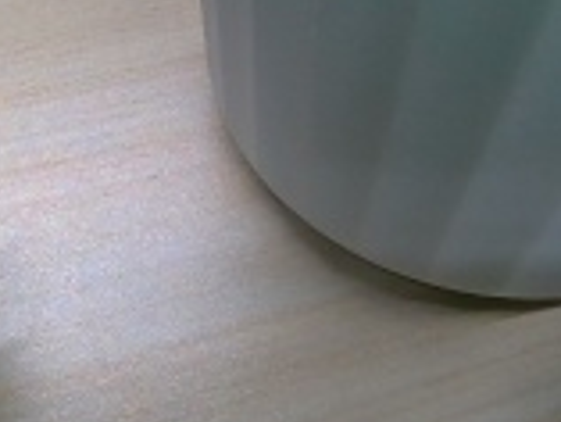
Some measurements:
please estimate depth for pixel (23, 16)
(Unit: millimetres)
127
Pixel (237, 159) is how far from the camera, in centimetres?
11.5
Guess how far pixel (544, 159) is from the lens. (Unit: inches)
2.9
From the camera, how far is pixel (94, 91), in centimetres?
11.9
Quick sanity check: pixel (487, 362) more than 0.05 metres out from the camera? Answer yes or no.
yes
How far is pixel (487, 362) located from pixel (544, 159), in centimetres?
3.5
